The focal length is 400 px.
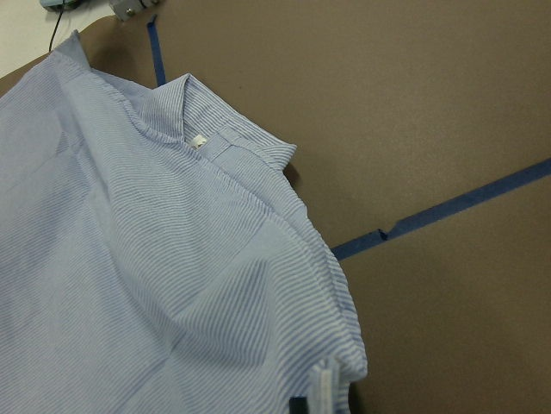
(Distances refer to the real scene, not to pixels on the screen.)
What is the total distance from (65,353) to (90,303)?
0.119 feet

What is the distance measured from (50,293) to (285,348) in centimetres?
22.2

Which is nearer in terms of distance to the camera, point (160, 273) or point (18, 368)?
point (160, 273)

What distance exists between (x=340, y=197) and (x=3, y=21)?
3.050 ft

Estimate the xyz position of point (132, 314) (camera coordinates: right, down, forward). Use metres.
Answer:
(-0.099, 0.074, 0.273)

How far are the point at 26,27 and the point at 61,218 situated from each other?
661mm

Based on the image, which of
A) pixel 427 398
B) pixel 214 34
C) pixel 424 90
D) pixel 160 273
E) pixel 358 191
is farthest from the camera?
pixel 214 34

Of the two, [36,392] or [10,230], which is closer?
[36,392]

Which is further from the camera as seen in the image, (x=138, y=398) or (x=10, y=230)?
(x=10, y=230)

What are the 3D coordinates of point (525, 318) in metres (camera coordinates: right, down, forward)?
(0.132, 0.060, 0.211)

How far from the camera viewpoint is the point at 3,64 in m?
0.757

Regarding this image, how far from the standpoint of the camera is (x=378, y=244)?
25.4 cm

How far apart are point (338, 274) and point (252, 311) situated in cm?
5.3

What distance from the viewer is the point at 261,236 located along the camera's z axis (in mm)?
249

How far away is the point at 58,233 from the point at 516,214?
0.350m

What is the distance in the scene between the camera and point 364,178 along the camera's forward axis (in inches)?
10.99

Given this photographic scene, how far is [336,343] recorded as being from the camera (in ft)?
0.570

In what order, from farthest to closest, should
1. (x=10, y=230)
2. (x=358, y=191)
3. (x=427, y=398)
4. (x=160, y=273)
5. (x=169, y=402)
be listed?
(x=10, y=230) > (x=358, y=191) > (x=160, y=273) > (x=169, y=402) > (x=427, y=398)

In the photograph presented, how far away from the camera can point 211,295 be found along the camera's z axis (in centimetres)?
22.3

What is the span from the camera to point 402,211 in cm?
25.9

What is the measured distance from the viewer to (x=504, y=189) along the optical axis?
245mm

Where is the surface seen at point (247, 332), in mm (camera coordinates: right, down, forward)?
(-15, 67, 211)

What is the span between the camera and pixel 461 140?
0.270m
